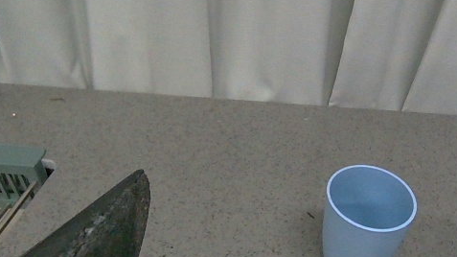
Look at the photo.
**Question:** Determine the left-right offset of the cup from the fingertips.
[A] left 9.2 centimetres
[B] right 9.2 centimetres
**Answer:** B

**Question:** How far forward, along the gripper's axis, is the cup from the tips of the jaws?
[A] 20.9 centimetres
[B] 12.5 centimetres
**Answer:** A

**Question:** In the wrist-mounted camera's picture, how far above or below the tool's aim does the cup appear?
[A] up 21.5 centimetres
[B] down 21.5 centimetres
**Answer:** B

